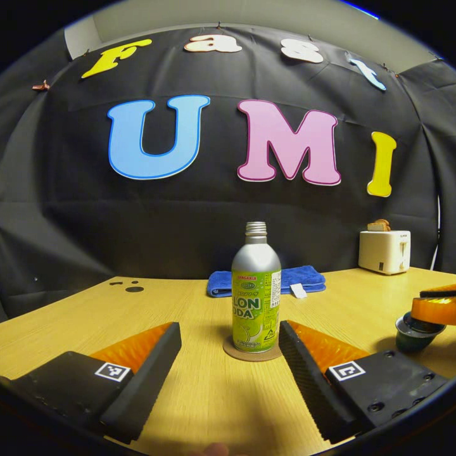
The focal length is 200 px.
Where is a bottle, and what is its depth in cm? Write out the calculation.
Location: (256, 261)
Edges: (232, 287), (280, 287)
Apparent size = 280 - 232 = 48 px
Physical size ≈ 5.8 cm
Distance = focal length * physical size / apparent size = 200 * 5.8 / 48 = 24.2 cm
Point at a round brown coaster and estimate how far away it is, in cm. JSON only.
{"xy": [268, 355], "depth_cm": 22.6}
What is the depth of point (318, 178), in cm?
57.6
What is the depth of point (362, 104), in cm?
53.9
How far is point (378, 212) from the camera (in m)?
0.604
